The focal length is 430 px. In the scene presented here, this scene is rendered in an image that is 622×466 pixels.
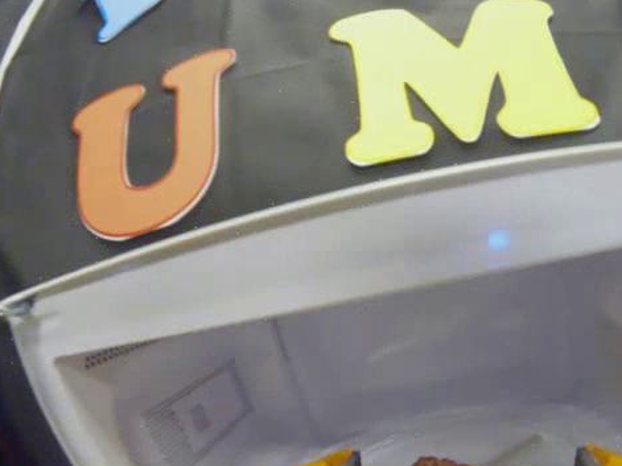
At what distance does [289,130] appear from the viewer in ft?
1.809

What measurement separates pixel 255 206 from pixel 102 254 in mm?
244

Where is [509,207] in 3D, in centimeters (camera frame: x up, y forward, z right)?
(0.9, 10.5, 5.2)

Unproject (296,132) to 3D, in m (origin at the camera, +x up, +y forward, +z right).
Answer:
(0.148, 0.550, -0.026)

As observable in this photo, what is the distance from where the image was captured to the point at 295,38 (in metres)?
0.567

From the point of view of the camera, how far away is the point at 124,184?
0.576m

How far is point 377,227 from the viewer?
0.115 metres

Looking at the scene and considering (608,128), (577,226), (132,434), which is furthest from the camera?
(608,128)

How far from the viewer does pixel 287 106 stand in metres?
0.557

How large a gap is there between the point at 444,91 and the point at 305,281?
19.19 inches

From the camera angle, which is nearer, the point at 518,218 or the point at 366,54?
the point at 518,218

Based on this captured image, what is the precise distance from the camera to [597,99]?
472mm

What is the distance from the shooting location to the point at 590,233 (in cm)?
9.8

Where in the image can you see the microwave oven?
[447, 335]

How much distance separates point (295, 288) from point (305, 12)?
592mm

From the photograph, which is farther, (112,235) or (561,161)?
(112,235)

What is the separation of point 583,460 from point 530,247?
3.35 inches

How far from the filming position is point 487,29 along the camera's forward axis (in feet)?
1.699
